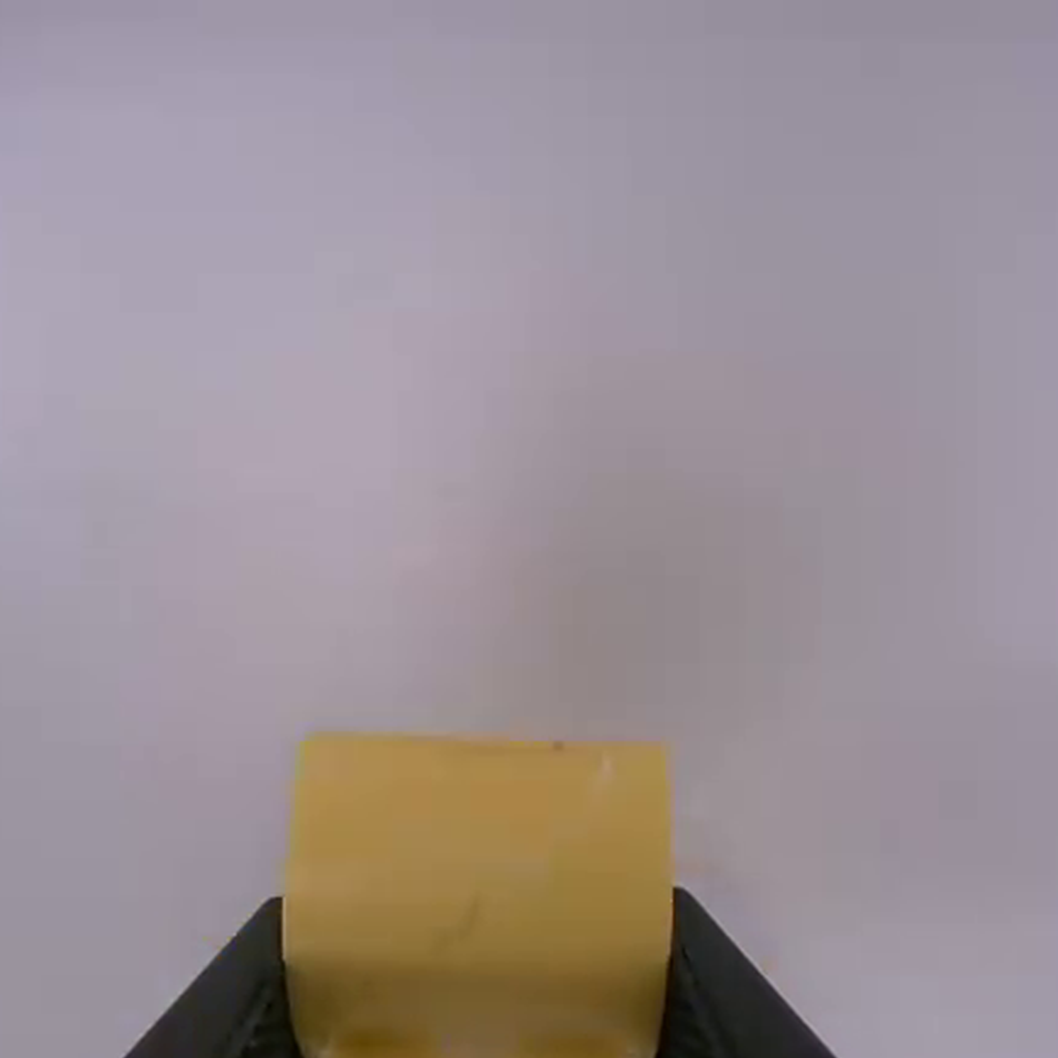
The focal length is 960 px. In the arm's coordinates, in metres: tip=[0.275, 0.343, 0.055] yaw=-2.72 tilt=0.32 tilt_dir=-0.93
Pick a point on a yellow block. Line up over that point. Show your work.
Yellow block: pixel (476, 881)
Going straight down, the gripper lands at: (480, 946)
Gap right in the picture ≈ 0.002 m
Gap up in the picture ≈ 0.013 m
Picture right, in the arm's axes = (cos(yaw), sin(yaw)) = (cos(-2.72), sin(-2.72)) = (-0.912, -0.409)
Picture up, in the arm's axes = (-sin(yaw), cos(yaw)) = (0.409, -0.912)
Move = gap right × picture right + gap up × picture up = 0.002 × (-0.912, -0.409) + 0.013 × (0.409, -0.912) = (0.003, -0.013) m
New position = tip + move = (0.275, 0.343) + (0.003, -0.013) = (0.278, 0.330) m
Length of the move = √(0.003² + (-0.013)²) = 0.013 m
Lined up to begin with (within 0.02 m)? 0.013 < 0.02, so yes
